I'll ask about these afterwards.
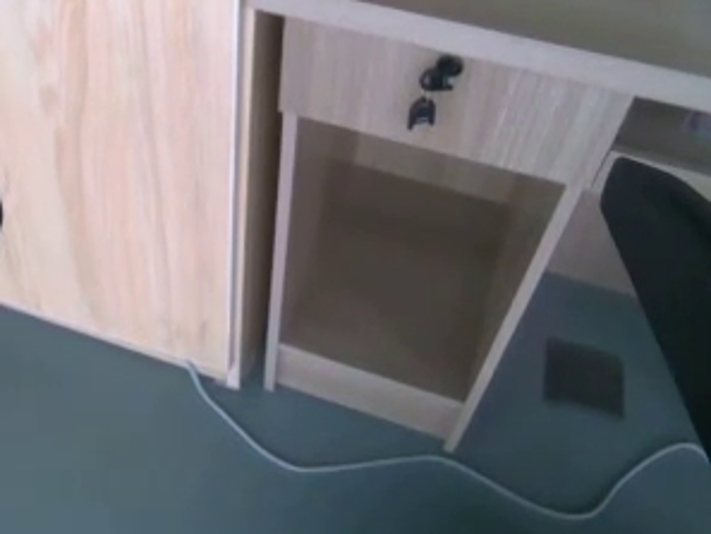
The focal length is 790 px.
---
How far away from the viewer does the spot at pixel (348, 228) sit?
113cm
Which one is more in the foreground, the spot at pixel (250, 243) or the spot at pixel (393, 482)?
the spot at pixel (250, 243)
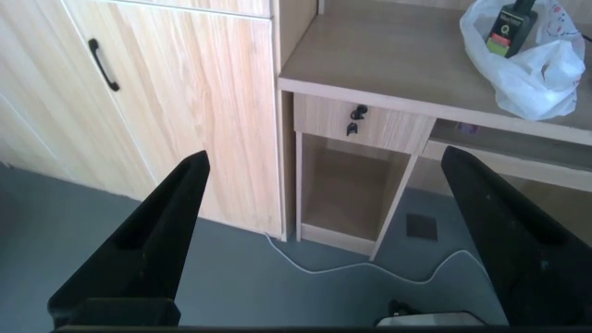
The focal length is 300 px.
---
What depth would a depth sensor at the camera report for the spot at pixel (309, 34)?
67cm
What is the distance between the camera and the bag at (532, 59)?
46cm
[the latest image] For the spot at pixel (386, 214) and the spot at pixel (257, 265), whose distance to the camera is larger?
the spot at pixel (257, 265)
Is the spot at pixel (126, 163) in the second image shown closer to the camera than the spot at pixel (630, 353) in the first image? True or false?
true
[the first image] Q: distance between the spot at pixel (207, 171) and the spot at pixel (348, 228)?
40cm
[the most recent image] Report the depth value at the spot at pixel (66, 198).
111cm
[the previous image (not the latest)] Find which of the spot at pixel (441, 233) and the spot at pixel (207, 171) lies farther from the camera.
the spot at pixel (441, 233)
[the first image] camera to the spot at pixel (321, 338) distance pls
103cm
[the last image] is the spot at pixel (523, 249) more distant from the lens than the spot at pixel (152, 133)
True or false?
false
